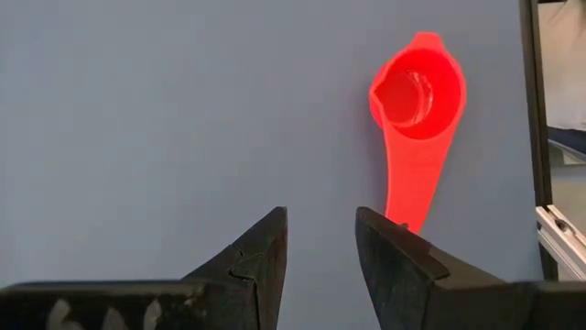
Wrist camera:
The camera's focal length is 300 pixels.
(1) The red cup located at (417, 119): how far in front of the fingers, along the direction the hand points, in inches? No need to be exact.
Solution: Around 4 in to go.
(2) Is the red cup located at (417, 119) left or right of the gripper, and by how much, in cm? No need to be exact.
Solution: 7 cm right or so.
